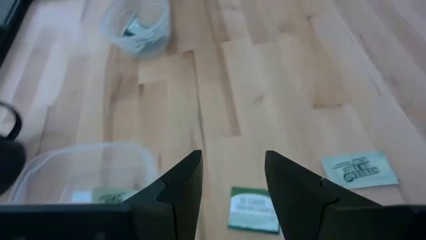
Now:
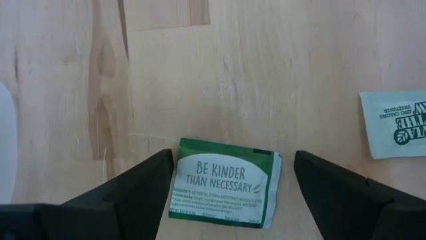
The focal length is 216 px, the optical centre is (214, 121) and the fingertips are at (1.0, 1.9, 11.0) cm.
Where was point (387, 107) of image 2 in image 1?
[336, 163]
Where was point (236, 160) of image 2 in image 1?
[260, 196]
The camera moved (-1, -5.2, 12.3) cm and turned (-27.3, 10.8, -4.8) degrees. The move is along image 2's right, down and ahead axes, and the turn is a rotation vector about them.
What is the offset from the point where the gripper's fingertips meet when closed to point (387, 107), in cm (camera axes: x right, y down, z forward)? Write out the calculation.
Same point in image 1: (336, 163)
Lens distortion: small
With the camera's turn undone = (336, 163) rotated by (27.3, -10.8, 4.8) degrees = (288, 66)
Parallax in x = 288 - 387 = -99 px
Pixels from centre = 288 - 214 = 74 px
Depth = (focal length * move right - pixels from centre * move ahead) / parallax = (216 * (-1) - 74 * 12.3) / (-99) = (-216 - 910.2) / (-99) = -1126.2 / (-99) = 11.4 cm
Right of the camera = (x - centre x) * depth / focal length = (387 - 214) * 11.4 / 216 = 9.1 cm
Down from the camera = (y - centre y) * depth / focal length = (107 - 121) * 11.4 / 216 = -0.7 cm
From the fingertips = (right, down, depth) - fingertips = (9.1, -0.7, 11.4) - (1.0, 1.9, 11.0) = (8.1, -2.6, 0.4) cm
Between the fingers? no
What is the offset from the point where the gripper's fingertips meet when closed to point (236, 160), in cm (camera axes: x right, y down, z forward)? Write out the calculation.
Same point in image 1: (260, 196)
Lens distortion: small
With the camera's turn undone = (260, 196) rotated by (27.3, -10.8, 4.8) degrees = (215, 91)
Parallax in y = 91 - 160 = -69 px
Pixels from centre = 91 - 121 = -30 px
Depth = (focal length * move down - pixels from centre * move ahead) / parallax = (216 * (-5.2) - (-30) * 12.3) / (-69) = (-1123.2 - (-369)) / (-69) = -754.2 / (-69) = 10.9 cm
Right of the camera = (x - centre x) * depth / focal length = (236 - 214) * 10.9 / 216 = 1.1 cm
Down from the camera = (y - centre y) * depth / focal length = (160 - 121) * 10.9 / 216 = 2.0 cm
From the fingertips = (right, down, depth) - fingertips = (1.1, 2.0, 10.9) - (1.0, 1.9, 11.0) = (0.1, 0.1, -0.1) cm
Between the fingers? yes
